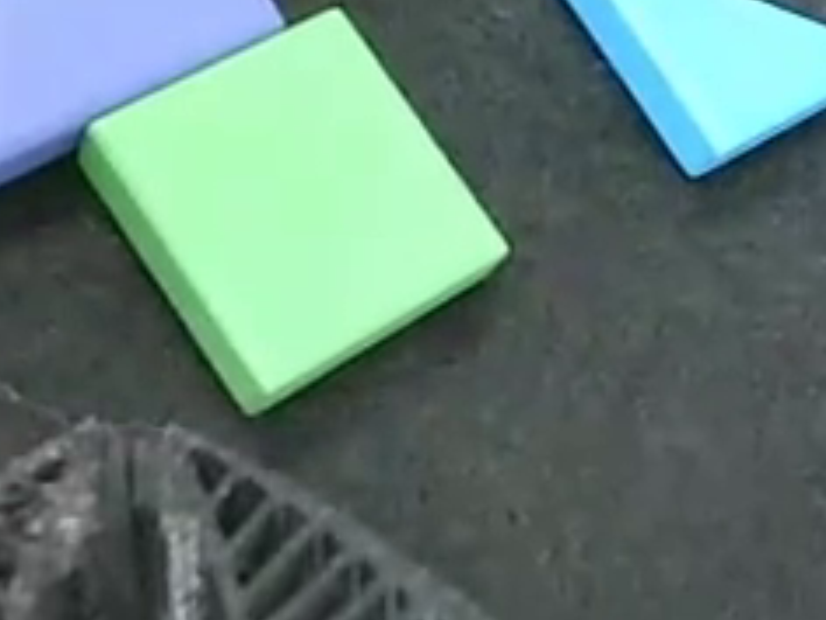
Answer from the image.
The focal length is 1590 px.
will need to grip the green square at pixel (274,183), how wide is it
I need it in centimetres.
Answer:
about 3.6 cm
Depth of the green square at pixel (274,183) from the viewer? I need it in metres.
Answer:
about 0.173 m
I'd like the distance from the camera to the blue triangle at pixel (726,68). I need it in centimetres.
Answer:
about 19.8 cm
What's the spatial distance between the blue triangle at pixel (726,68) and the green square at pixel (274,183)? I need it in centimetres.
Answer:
about 6.3 cm
